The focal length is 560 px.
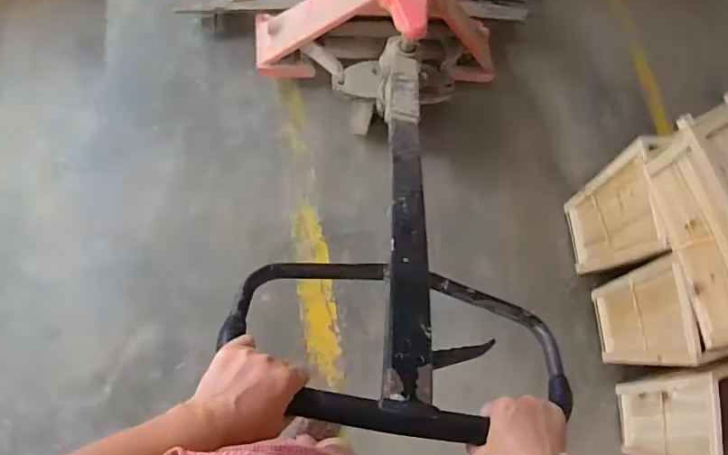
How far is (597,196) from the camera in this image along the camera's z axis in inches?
52.63

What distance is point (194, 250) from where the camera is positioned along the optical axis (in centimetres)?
134.7

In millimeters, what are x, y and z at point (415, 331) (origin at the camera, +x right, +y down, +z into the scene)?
(56, 111, 590)

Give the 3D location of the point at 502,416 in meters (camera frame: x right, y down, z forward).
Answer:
(0.138, 0.182, 0.510)

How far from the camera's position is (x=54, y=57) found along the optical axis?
4.602ft

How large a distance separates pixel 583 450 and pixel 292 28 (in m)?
1.339

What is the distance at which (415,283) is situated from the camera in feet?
2.142

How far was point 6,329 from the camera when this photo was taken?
114.2 centimetres

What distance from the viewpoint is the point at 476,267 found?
57.34 inches

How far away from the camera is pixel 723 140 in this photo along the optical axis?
3.020 ft

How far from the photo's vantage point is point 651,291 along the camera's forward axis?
3.854ft

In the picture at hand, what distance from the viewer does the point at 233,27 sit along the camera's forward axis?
1.509m

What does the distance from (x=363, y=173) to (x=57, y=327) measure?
872 mm

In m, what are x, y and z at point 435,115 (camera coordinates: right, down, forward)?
(0.204, -0.310, 1.529)
